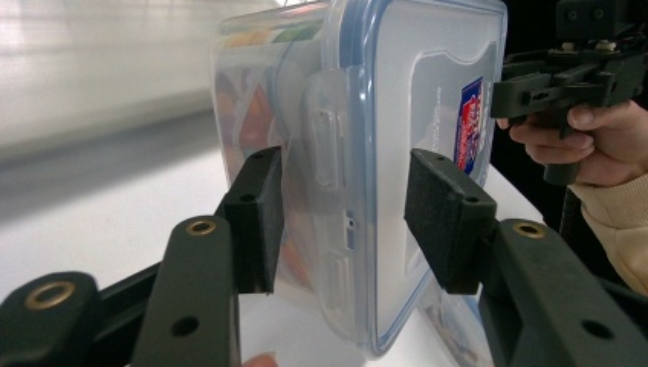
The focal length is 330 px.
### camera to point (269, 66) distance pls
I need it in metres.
0.116

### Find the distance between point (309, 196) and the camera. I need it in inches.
4.8

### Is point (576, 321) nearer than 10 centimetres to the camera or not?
Yes

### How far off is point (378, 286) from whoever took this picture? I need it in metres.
0.134

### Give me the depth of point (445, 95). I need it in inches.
6.7

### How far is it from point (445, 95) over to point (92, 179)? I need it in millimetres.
205

